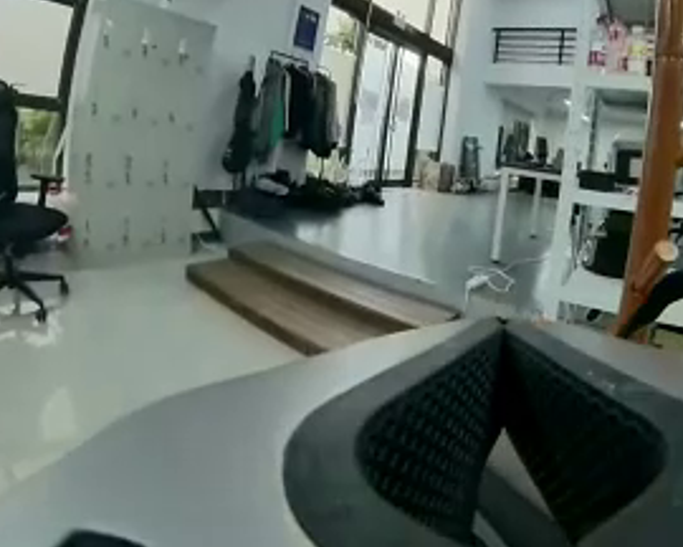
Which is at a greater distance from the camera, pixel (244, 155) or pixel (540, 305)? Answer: Pixel (244, 155)
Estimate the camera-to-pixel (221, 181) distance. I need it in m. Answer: 3.68 metres
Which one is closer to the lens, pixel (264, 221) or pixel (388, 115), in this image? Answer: Pixel (264, 221)
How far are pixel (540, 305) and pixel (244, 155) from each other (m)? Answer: 2.78 metres
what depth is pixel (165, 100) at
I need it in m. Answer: 2.71 metres
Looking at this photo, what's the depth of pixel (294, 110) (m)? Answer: 3.53 metres
